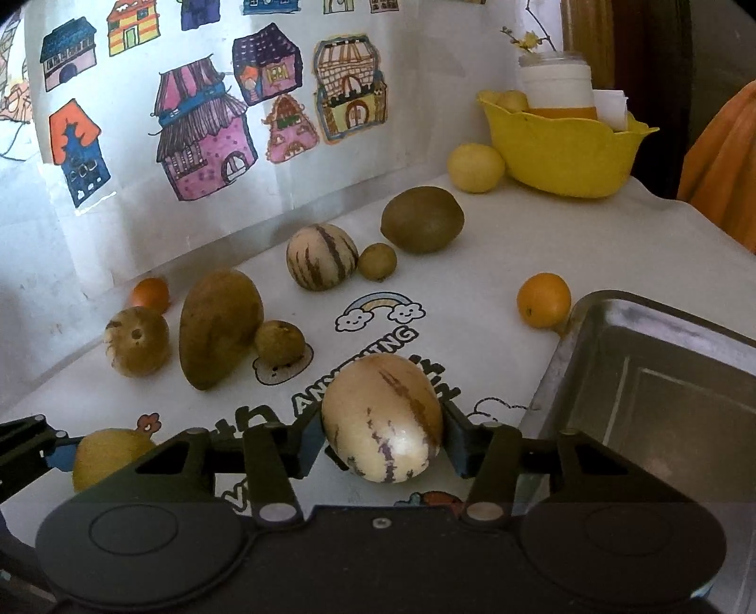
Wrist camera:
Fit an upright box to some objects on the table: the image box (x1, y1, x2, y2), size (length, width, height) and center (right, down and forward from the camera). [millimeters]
1. small brown kiwi: [254, 320, 305, 367]; [28, 16, 26]; [-58, 24, 204] mm

